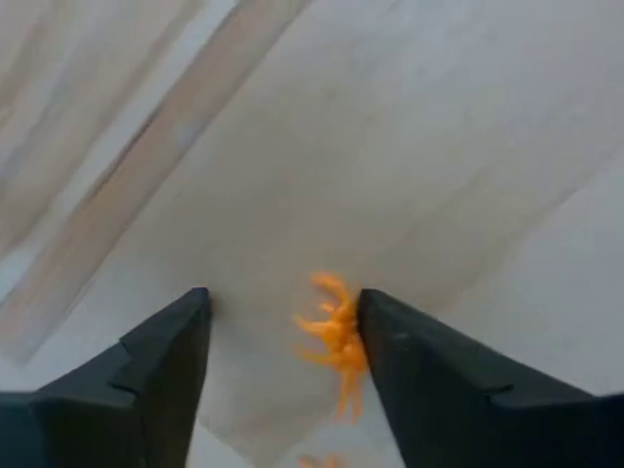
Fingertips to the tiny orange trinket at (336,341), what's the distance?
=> 0.5 in
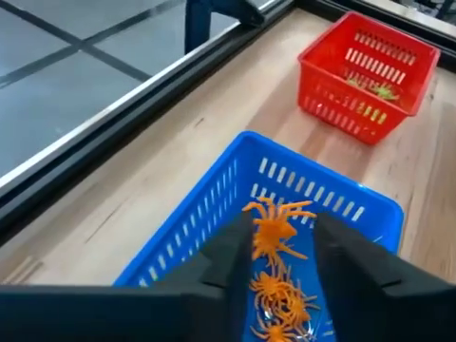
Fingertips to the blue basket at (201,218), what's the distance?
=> 3.4 in
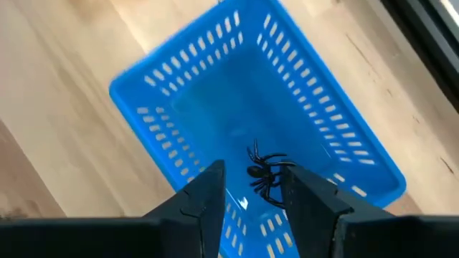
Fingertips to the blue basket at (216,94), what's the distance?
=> 3.9 in
